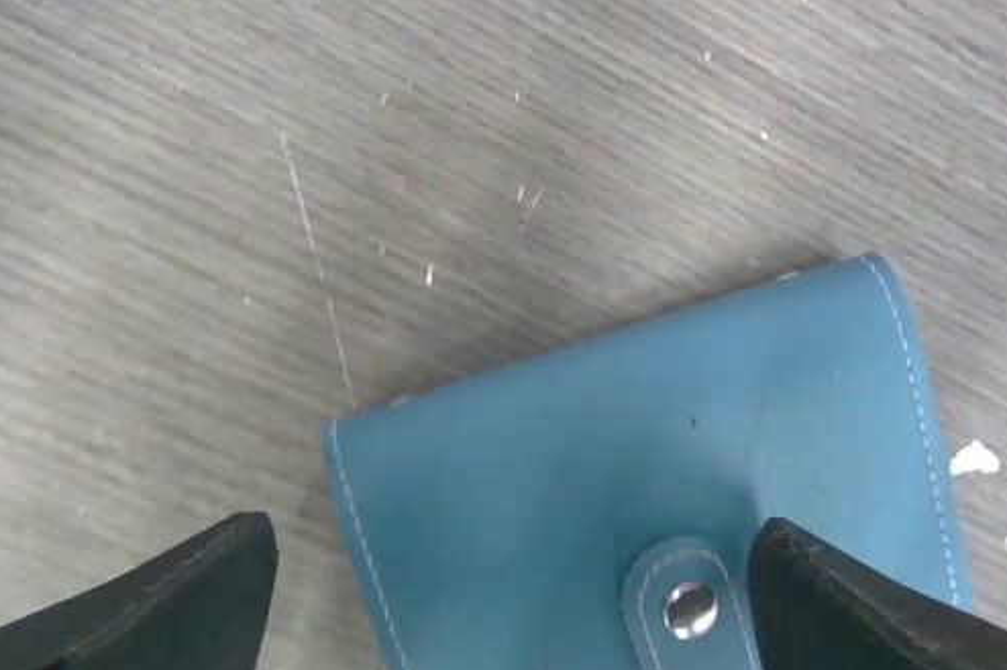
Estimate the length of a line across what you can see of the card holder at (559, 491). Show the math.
Physical size: about 10.3 cm
Opposite edges: (375, 628), (942, 447)
Size in pixels = sqrt((942 - 375)^2 + (628 - 447)^2) = 595 px
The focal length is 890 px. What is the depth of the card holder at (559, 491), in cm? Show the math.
Distance from the camera = focal length * physical size / size in pixels = 890 * 10.3 / 595 = 15.4 cm
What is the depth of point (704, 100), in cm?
16.1
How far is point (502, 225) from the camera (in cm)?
16.1
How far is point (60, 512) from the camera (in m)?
0.160
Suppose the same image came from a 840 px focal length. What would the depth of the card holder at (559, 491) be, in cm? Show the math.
Distance from the camera = focal length * physical size / size in pixels = 840 * 10.3 / 595 = 14.5 cm
